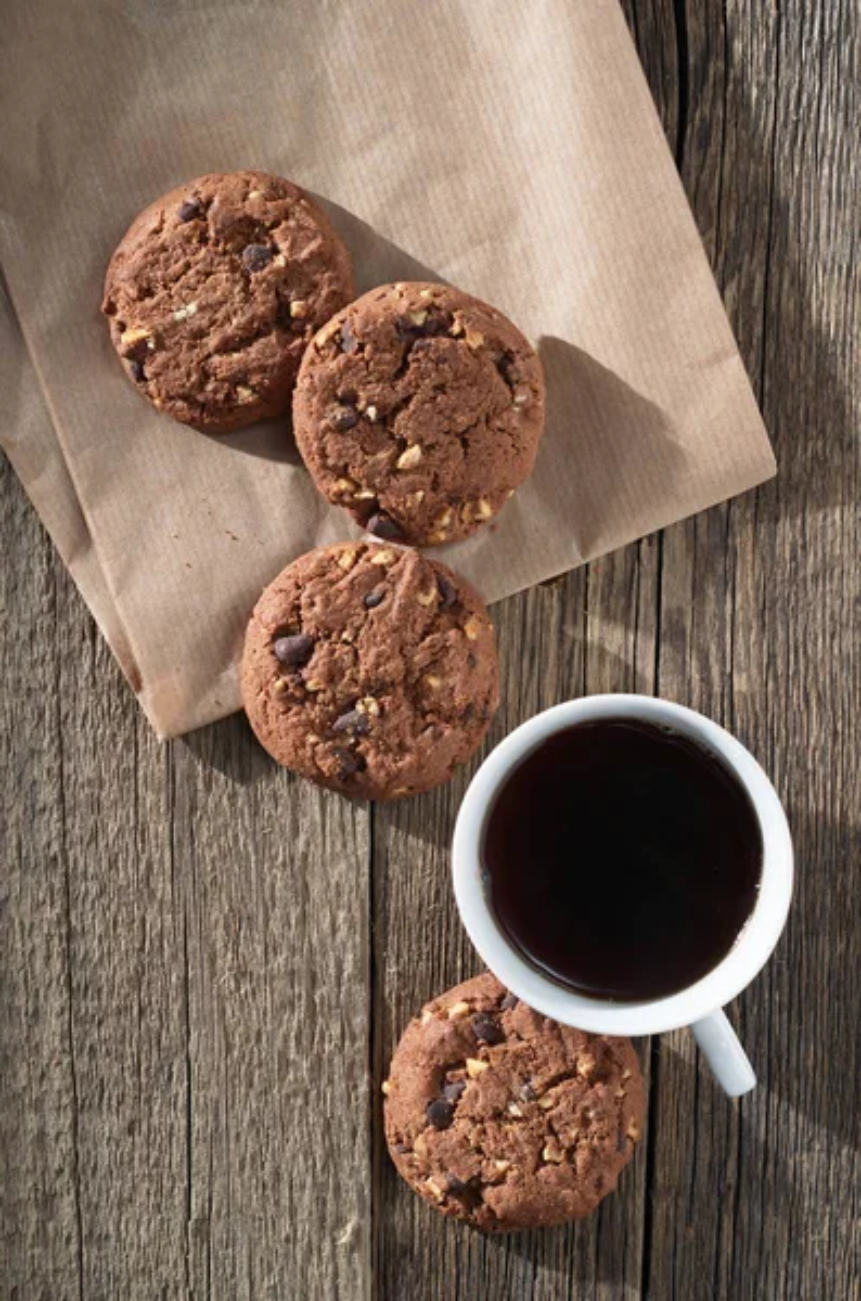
Q1. Next, the distance between the coffee cup handle @ (725, 1054) and the cookie with nuts @ (419, 413). [millimeters] Digits only.
A1. 176

Q2. I'm about to grab the round cookie @ (224, 295). How wide is it? [millimeters] Digits only.
A2. 66

Q3. How far away from the viewer does the cookie with nuts @ (419, 413) sit? [millimeters] Digits only.
A3. 528

Q4. 50 millimeters: is the white coffee cup @ (658, 1009) wider than that?
A4. yes

Q5. I need the actual distance from the round cookie @ (224, 295) to the white coffee cup @ (658, 1009), not the on-screen one. [millimeters] Digits only.
A5. 207

Q6. How wide is the coffee cup handle @ (725, 1054) from the gripper's point of view? [millimeters] Digits only.
A6. 9

Q7. Determine whether the cookie with nuts @ (419, 413) is narrower than 30 millimeters.
A7. no

